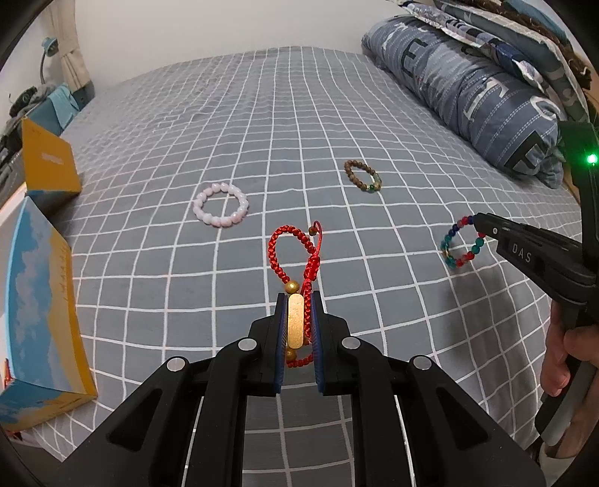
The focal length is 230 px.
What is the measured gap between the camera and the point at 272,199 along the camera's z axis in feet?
0.901

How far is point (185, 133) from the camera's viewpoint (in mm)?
406

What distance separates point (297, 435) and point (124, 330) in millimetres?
187

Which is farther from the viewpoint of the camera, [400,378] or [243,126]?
[243,126]

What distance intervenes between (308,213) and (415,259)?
132mm

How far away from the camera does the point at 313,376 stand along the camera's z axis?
0.162 m

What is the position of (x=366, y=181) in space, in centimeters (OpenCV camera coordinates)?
(9.3, -8.6, 30.3)

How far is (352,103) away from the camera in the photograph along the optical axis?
51.1 cm

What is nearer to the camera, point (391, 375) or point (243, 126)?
point (391, 375)

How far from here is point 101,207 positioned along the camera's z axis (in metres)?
0.268

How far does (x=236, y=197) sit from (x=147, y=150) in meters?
0.286

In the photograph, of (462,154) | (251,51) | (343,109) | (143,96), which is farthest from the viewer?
(251,51)

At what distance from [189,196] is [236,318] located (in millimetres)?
181

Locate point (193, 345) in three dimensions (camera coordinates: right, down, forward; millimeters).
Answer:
(-92, 88, 171)

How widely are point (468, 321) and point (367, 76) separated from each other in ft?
2.724

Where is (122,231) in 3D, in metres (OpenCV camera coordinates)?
(-0.235, -0.017, 0.241)

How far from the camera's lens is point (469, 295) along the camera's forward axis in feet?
0.667

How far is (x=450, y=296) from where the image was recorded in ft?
0.670

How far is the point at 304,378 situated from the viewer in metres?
0.161

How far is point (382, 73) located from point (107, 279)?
1.021 meters

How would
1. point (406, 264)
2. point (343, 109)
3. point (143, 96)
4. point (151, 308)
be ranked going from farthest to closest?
1. point (143, 96)
2. point (343, 109)
3. point (406, 264)
4. point (151, 308)

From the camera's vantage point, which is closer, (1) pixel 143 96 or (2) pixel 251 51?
(1) pixel 143 96

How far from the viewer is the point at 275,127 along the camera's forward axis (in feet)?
1.343
